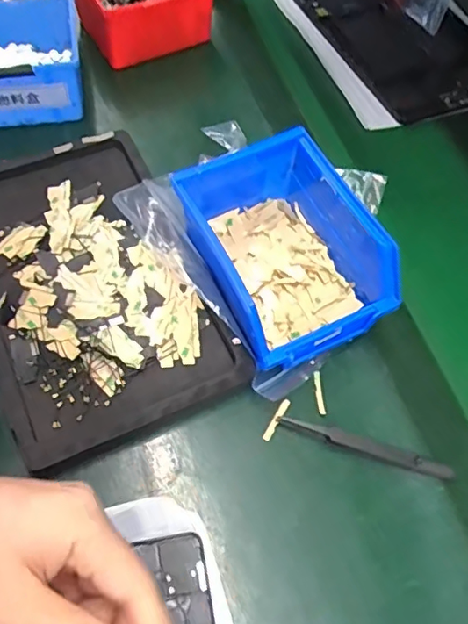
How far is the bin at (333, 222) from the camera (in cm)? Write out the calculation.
Edges: (244, 148), (346, 343)
True size ≈ 15.9 cm
Size in the image = √((346 - 244)² + (343 - 148)²) = 220 px
Focal length ≈ 530 px
Distance = focal length · true size / size in the image = 530 · 15.9 / 220 = 38.3 cm
